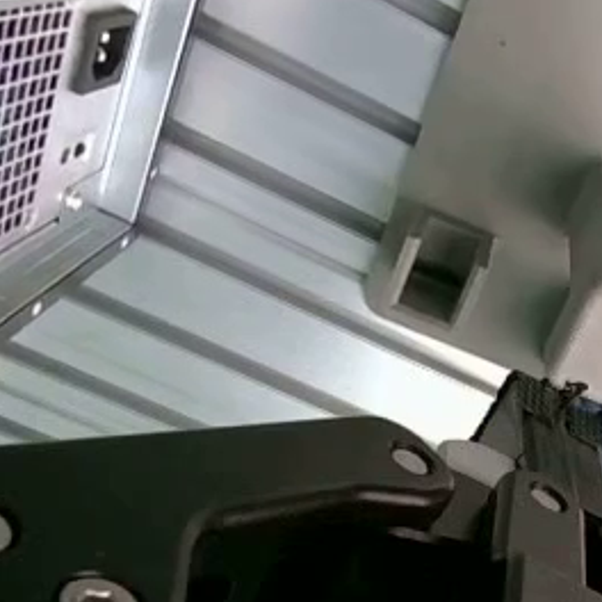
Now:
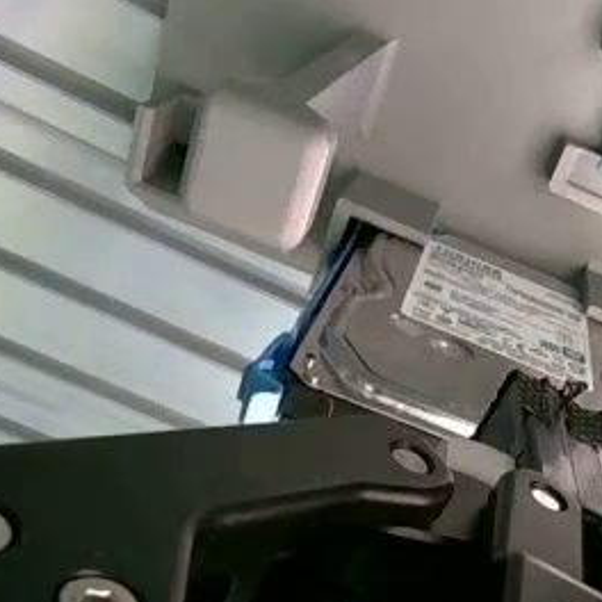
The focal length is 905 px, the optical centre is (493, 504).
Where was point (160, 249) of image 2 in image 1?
[378, 349]
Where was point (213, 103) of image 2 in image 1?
[598, 296]
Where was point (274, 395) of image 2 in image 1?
out of view
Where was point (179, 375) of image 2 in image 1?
hidden
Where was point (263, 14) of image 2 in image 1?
[510, 144]
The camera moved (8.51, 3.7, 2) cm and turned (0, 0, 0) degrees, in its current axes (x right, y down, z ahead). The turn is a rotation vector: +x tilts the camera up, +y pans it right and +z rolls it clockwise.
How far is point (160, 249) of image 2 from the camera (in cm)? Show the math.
Match in image 1: (378, 349)
Lens distortion: small
Corrected for the turn = (378, 349) rotated by (0, 0, 0) degrees = (378, 349)
Shift in x = 378 − 160 = 218 px
Pixels from centre = 378 − 493 = -115 px
Depth = (focal length × move right − pixels from centre × move ahead) / shift = (905 × 8.51 − (-115) × 2) / 218 = (7701.55 − (-230)) / 218 = 7931.55 / 218 = 36.4 cm
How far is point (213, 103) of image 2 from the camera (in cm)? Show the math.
Match in image 1: (598, 296)
Lens distortion: small
Corrected for the turn = (598, 296) rotated by (0, 0, 0) degrees = (598, 296)
Shift in x = 598 − 213 = 385 px
Pixels from centre = 598 − 493 = 105 px
Depth = (focal length × move right − pixels from centre × move ahead) / shift = (905 × 8.51 − 105 × 2) / 385 = (7701.55 − 210) / 385 = 7491.55 / 385 = 19.5 cm
